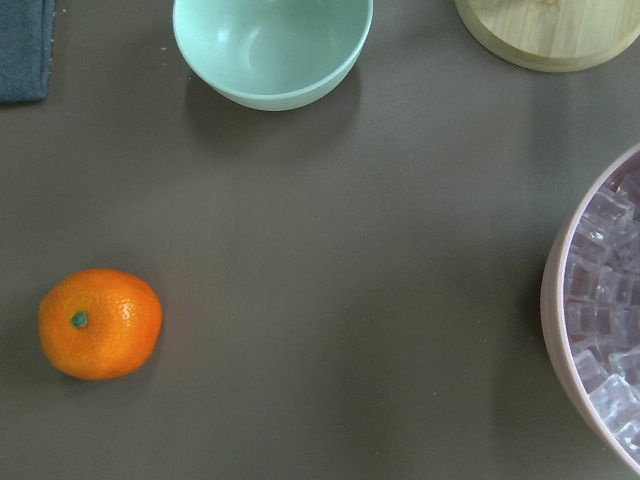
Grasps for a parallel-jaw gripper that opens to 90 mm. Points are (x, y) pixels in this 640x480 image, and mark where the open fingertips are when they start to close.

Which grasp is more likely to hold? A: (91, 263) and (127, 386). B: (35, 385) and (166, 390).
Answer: A

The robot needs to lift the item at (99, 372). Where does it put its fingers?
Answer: [[100, 395], [114, 257]]

